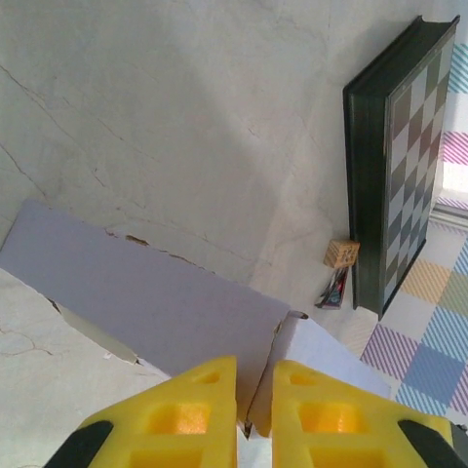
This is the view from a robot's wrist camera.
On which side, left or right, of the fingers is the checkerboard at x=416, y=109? Right
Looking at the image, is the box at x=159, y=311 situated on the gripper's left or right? Left
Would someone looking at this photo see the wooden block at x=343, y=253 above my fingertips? Yes
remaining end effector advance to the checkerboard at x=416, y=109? About 13.5 in
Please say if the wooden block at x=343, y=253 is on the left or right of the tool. Right
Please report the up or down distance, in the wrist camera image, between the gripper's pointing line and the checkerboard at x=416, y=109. Up 0.6 in
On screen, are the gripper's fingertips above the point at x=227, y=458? Yes
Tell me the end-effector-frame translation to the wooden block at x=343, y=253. Right 4.2 in, down 5.4 in and forward 12.3 in
